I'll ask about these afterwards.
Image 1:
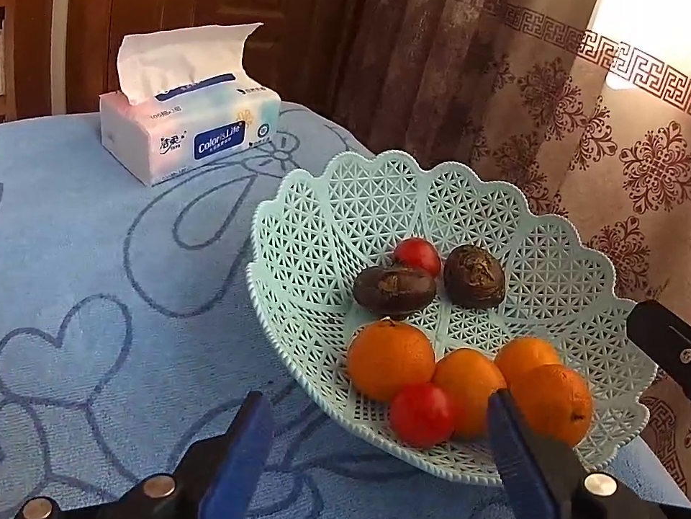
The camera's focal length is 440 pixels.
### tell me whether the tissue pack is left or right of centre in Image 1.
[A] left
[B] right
A

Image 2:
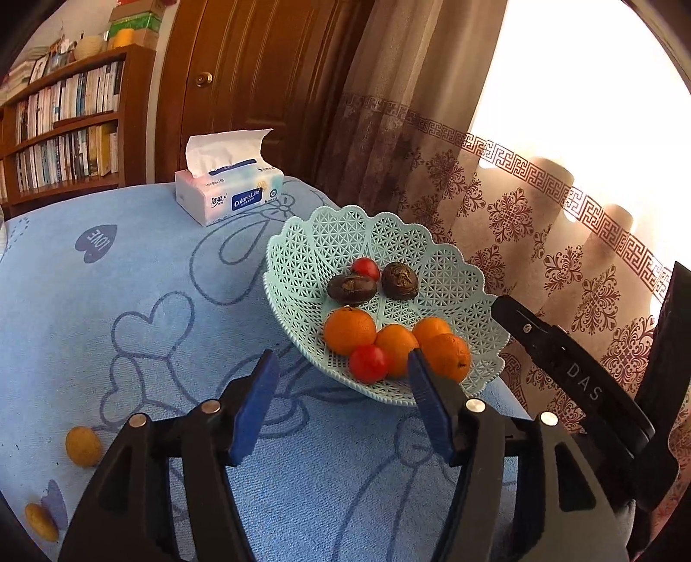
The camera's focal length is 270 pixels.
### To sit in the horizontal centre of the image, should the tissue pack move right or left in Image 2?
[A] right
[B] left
A

